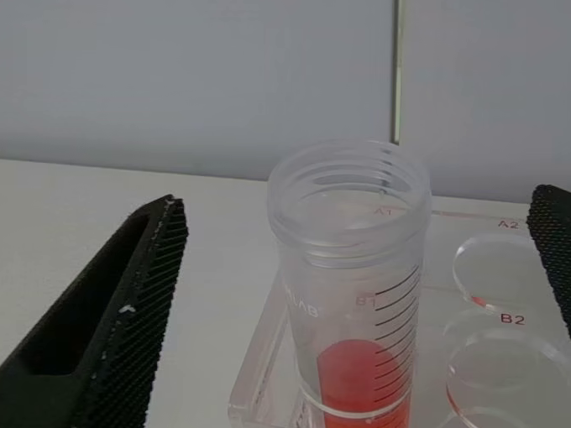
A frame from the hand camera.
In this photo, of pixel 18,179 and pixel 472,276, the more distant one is pixel 18,179.
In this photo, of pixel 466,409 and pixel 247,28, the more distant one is pixel 247,28.
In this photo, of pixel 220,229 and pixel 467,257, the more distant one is pixel 220,229.
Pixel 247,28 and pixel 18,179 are 6.7 inches apart.
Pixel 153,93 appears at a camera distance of 12.1 inches.
